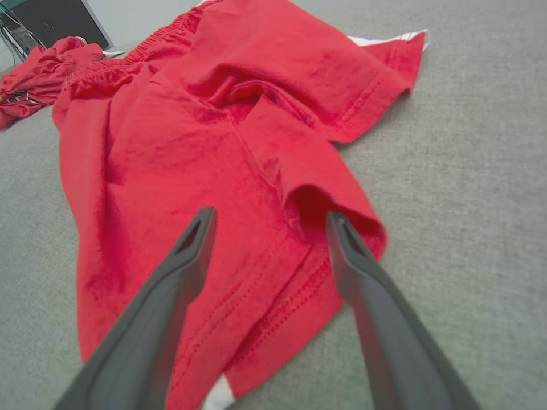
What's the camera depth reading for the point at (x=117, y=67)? 264 mm
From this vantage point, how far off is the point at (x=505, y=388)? 77 mm
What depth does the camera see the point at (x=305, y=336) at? 99 mm
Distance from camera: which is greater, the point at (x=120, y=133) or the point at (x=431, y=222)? The point at (x=120, y=133)
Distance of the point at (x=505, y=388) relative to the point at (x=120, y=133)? 217 mm
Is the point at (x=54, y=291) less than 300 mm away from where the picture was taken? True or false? True
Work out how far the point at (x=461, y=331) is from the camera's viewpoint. 88 mm
